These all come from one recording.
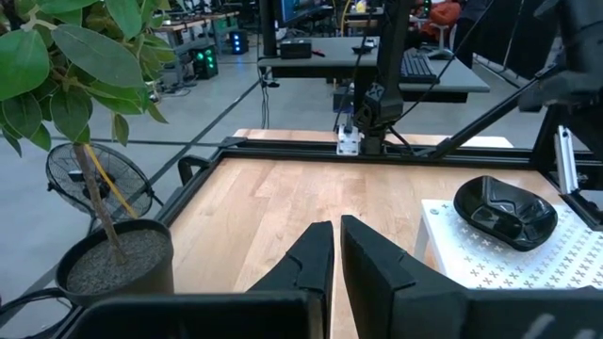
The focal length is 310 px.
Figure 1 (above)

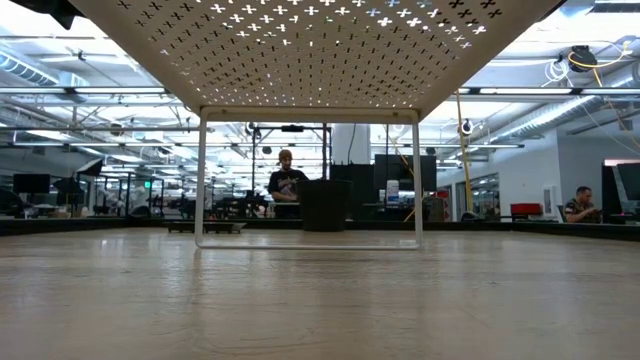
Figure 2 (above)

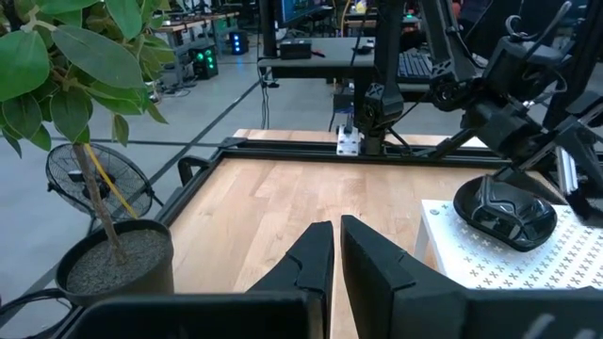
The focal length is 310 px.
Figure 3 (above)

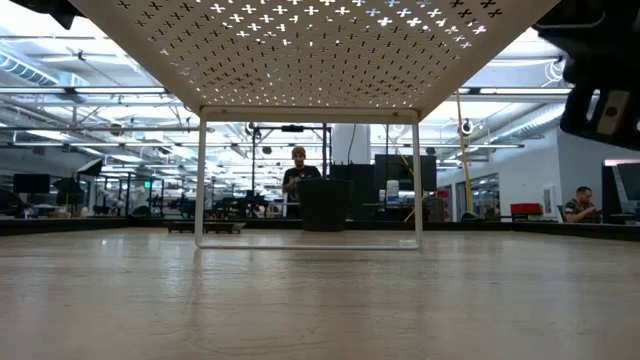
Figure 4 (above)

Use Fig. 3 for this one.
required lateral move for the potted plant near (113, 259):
Left
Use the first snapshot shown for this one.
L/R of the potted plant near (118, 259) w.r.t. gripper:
Left
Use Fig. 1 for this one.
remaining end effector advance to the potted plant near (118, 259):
20.5 cm
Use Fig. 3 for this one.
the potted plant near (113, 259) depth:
36.2 cm
